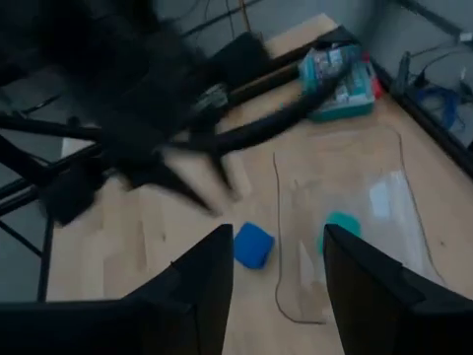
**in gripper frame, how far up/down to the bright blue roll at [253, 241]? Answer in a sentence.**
Move the gripper 19.2cm down.

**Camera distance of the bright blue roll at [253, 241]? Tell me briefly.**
Close to 46.5cm.

